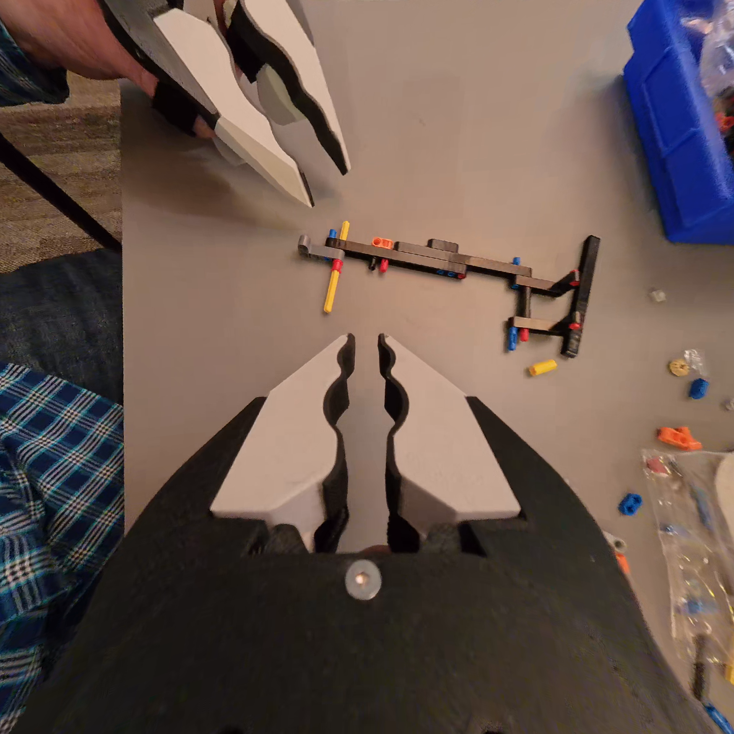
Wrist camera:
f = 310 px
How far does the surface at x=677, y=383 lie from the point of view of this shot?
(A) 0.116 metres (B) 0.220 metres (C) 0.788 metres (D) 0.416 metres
B
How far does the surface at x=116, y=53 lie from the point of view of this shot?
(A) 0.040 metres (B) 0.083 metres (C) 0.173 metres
C
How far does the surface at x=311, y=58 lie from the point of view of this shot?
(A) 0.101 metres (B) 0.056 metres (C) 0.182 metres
C
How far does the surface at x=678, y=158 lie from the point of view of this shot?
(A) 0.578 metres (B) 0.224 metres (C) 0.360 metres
B
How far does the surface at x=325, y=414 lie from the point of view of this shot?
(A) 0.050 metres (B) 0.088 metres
B
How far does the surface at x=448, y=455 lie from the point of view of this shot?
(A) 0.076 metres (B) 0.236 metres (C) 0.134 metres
A
